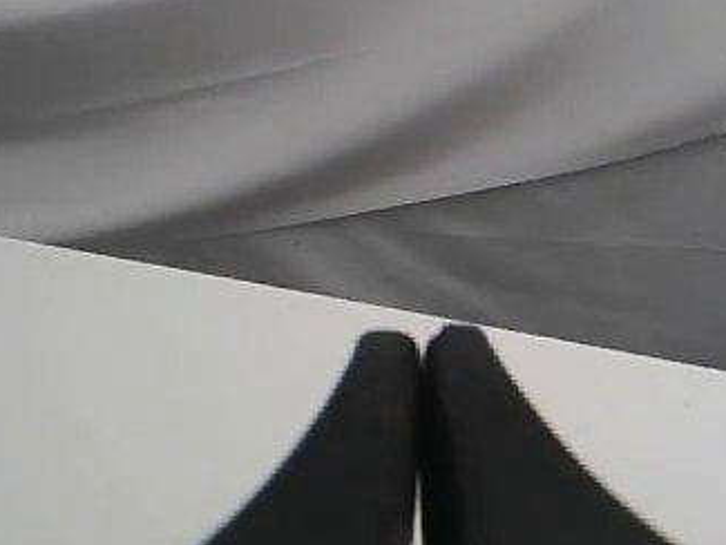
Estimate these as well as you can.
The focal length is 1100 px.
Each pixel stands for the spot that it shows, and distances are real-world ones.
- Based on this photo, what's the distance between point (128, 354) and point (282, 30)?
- 1.9 feet
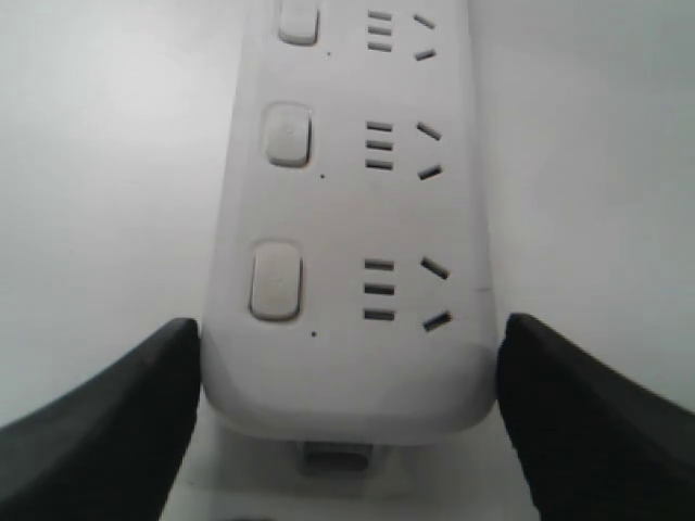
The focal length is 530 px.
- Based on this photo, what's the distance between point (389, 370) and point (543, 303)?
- 0.3 feet
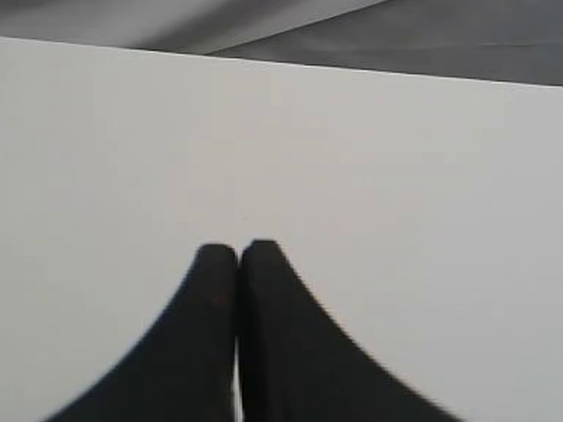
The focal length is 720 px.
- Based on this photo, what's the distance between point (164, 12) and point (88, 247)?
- 2.7 feet
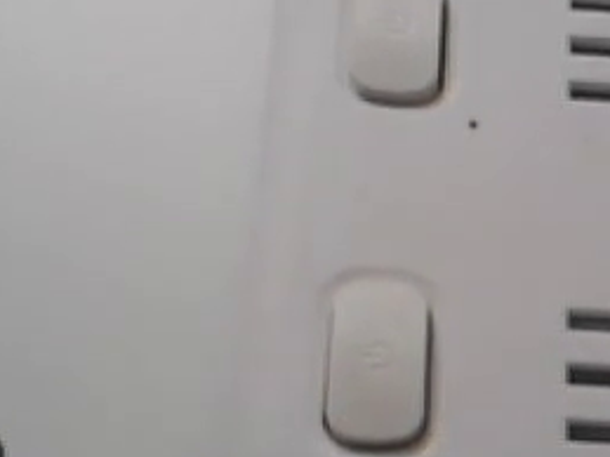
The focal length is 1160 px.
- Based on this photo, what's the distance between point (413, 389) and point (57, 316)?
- 0.2 feet
